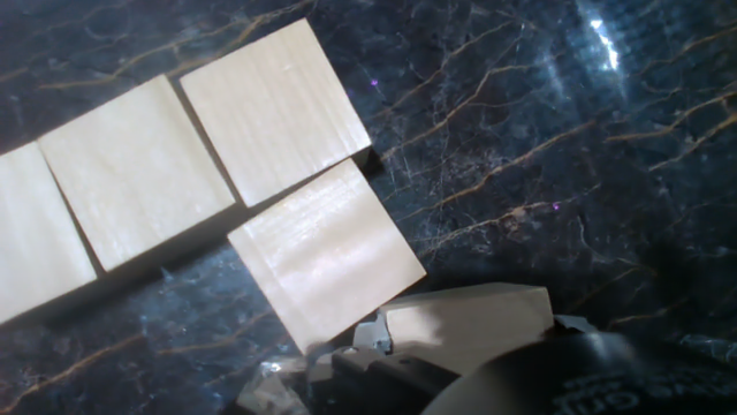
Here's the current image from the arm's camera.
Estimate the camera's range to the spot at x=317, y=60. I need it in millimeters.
218

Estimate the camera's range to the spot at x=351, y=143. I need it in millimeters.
216

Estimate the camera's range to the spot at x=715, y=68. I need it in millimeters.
287

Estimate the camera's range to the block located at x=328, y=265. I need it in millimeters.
212

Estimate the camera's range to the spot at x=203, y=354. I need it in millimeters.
262

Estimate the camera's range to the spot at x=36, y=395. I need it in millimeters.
256

